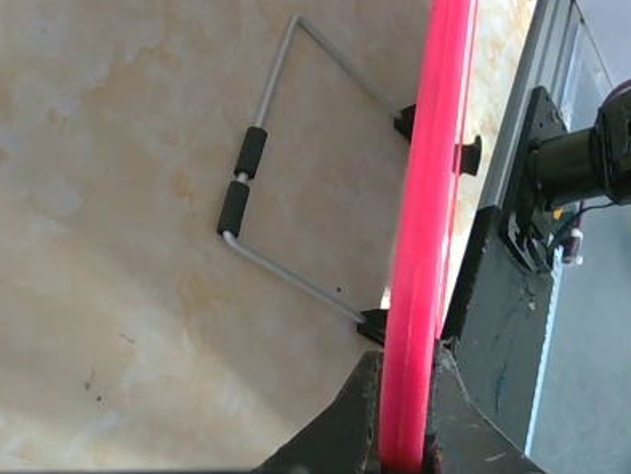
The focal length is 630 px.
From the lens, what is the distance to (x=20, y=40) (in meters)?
0.256

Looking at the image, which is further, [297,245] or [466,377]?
[466,377]

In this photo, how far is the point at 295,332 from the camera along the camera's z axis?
1.077 ft

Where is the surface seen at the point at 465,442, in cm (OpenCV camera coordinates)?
(2.1, 2.9, 8.5)

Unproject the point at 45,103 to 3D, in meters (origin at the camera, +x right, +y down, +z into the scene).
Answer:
(-0.102, -0.050, 0.258)

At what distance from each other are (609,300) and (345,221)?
444 mm

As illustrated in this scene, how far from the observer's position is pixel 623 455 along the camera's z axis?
0.629m

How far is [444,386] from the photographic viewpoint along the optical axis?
0.369ft

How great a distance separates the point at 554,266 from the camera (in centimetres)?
57.7

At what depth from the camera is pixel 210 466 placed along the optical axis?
0.909 ft

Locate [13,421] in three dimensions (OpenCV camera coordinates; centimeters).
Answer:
(-10.4, 6.4, 22.6)

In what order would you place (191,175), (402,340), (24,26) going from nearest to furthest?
(402,340) → (24,26) → (191,175)

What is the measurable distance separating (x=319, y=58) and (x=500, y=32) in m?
0.281

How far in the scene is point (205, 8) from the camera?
324mm

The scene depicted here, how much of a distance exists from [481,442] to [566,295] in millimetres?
551

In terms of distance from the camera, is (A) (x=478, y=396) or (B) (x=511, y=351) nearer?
(A) (x=478, y=396)

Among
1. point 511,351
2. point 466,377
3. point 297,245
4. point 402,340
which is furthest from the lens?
point 511,351

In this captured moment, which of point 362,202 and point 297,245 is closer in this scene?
point 297,245

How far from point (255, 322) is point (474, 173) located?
228mm

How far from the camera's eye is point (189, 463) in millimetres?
271

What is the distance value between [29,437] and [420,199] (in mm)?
197

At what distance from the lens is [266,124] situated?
0.340 meters

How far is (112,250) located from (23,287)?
1.50 inches
